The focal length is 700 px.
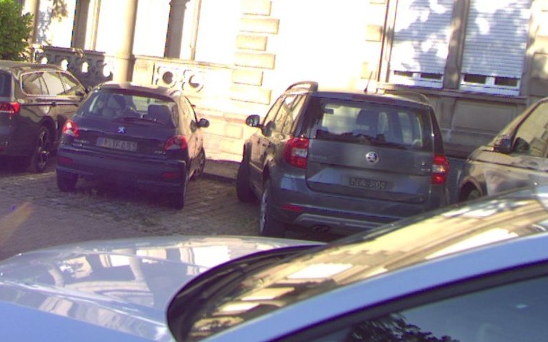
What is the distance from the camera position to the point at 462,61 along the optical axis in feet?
39.7

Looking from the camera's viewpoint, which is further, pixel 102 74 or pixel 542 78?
pixel 102 74

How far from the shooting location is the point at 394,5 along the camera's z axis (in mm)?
12317

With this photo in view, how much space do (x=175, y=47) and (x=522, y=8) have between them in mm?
7031

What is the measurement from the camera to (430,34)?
12256 millimetres

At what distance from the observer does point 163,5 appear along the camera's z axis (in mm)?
15299

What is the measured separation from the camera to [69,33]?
1625cm

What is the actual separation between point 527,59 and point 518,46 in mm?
260

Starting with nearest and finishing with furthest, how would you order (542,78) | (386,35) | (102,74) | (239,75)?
(542,78) → (386,35) → (239,75) → (102,74)

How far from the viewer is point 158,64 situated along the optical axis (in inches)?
549

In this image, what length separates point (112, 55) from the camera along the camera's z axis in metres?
14.1

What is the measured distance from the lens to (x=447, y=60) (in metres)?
12.2

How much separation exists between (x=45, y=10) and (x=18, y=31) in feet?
15.3

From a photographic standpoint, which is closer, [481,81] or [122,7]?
[481,81]

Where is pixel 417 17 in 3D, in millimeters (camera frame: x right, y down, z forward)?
(2379, -2525, 12318)

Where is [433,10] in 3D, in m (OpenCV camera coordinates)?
(2.62, -2.60, 12.23)

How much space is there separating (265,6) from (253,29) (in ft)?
1.54

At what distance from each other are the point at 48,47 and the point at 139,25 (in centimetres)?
225

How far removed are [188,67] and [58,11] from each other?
486 cm

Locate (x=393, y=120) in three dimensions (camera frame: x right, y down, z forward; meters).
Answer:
(1.35, -0.59, 8.55)

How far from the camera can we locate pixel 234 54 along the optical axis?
49.4 feet

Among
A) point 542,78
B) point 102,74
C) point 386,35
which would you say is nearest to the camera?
point 542,78
